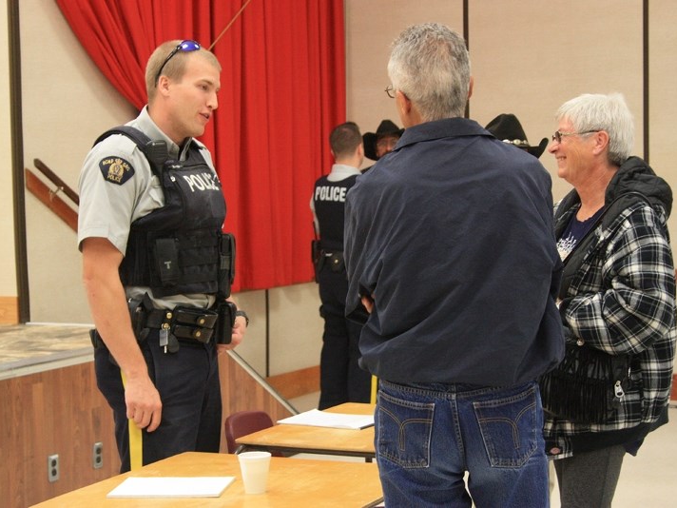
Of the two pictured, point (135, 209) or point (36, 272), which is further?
point (36, 272)

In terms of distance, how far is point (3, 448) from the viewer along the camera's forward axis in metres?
3.43

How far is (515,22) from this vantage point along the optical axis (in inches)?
282

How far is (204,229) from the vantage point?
2.62m

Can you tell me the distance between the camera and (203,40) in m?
5.84

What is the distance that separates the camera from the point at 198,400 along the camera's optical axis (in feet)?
8.39

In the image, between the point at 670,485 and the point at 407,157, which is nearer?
the point at 407,157

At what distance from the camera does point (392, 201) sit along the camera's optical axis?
5.25 feet

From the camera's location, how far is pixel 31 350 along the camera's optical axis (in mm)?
3827

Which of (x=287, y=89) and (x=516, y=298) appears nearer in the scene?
(x=516, y=298)

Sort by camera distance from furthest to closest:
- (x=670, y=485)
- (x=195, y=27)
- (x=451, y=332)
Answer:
(x=195, y=27) → (x=670, y=485) → (x=451, y=332)

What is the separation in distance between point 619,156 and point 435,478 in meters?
1.22

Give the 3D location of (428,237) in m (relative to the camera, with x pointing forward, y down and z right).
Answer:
(1.57, -0.03, 0.15)

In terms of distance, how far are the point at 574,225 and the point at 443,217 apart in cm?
110

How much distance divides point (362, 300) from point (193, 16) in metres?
4.50

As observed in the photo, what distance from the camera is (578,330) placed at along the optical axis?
2259 millimetres

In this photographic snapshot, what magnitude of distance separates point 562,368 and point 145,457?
1.12 m

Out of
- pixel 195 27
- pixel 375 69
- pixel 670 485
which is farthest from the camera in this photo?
pixel 375 69

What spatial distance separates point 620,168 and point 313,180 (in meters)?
4.81

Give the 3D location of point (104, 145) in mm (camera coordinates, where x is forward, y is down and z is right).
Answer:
(2468, -287, -617)

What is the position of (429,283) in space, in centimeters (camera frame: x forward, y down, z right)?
(157, 5, 15)

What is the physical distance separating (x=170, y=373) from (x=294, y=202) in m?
4.45

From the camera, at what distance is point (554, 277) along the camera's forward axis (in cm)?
170
